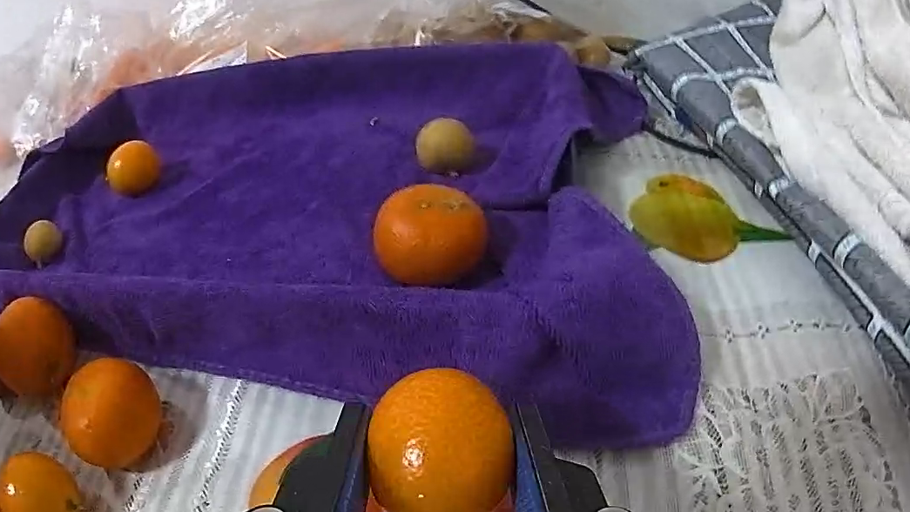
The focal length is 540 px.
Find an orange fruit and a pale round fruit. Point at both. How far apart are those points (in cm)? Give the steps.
Orange fruit: at (431, 230), depth ≈ 18.5 cm
Pale round fruit: at (446, 147), depth ≈ 24.1 cm
Difference across the image ≈ 4.4 cm
Depth difference = 24.1 − 18.5 = 5.6 cm
Straight-line distance = √(difference across the image² + depth difference²) = √(4.4² + 5.6²) = 7.1 cm
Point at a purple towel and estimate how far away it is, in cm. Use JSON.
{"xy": [281, 139], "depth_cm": 30.2}
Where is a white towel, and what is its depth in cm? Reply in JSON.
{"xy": [852, 139], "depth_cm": 16.7}
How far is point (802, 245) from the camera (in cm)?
18.9
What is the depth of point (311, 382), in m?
0.174
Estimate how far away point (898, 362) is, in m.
0.140
